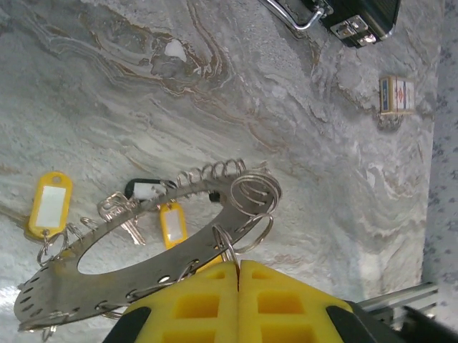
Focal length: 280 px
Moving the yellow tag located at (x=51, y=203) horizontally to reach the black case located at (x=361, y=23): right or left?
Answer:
right
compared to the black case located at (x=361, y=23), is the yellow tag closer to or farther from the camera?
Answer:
closer
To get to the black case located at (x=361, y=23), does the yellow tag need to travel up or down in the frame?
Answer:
up
